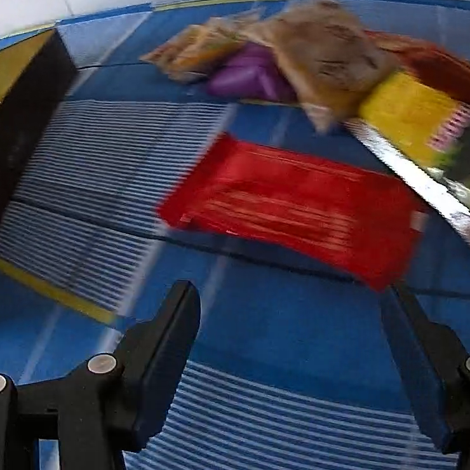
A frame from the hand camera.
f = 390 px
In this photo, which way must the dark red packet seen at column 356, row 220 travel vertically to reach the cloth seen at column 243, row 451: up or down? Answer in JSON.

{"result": "down"}

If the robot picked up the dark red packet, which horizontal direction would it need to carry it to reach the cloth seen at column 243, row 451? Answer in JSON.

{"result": "left"}

